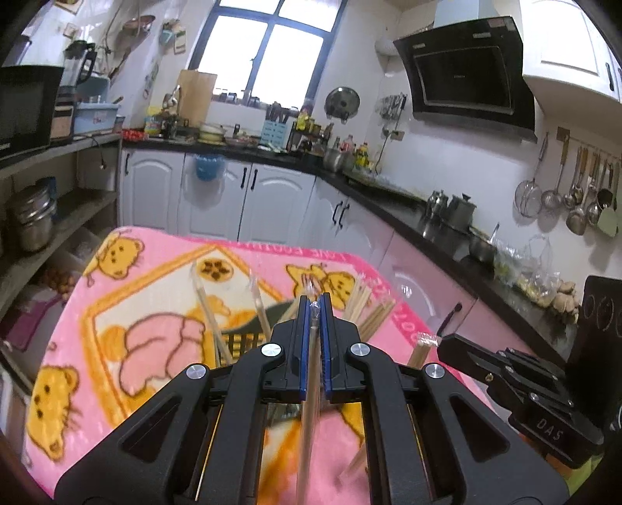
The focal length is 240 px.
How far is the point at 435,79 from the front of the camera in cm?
98.2

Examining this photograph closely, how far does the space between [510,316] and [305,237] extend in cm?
128.2

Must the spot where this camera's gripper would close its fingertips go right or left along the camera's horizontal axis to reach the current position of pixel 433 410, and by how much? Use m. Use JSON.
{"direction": "right", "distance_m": 0.034}

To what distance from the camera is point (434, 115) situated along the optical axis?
1.165 m

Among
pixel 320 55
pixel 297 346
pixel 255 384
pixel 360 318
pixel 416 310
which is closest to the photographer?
pixel 255 384

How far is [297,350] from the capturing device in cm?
7.9

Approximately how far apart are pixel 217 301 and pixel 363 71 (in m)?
2.195

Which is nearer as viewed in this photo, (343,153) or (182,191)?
(182,191)

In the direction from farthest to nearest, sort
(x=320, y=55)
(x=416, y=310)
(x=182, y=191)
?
(x=320, y=55)
(x=182, y=191)
(x=416, y=310)

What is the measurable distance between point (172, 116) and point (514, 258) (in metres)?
1.935

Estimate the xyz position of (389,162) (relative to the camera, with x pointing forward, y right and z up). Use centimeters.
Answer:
(165.0, 59.0, 63.8)

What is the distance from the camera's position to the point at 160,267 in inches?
18.09

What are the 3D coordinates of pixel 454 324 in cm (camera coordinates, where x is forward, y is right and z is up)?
(52.1, 37.5, -20.0)

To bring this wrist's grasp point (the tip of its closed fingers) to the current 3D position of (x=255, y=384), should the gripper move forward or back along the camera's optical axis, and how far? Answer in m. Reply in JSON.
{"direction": "back", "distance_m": 0.070}

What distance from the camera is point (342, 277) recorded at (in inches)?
25.95

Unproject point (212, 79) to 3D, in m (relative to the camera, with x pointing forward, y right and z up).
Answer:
(1.399, -0.750, 1.289)

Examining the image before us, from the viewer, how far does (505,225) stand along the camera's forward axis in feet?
2.718

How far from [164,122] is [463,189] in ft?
6.221

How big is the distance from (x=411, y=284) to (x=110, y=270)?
0.814 meters

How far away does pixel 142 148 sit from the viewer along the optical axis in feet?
3.453

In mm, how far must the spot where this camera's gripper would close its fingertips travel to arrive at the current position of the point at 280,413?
204

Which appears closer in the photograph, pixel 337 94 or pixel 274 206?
pixel 274 206

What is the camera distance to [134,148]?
1.026 metres

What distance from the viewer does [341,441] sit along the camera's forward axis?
24.6cm

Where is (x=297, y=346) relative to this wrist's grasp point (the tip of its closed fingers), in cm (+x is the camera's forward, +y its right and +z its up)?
(-5.0, -0.4, -0.1)

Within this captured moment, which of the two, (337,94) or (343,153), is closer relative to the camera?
(343,153)

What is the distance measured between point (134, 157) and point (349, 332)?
1.529m
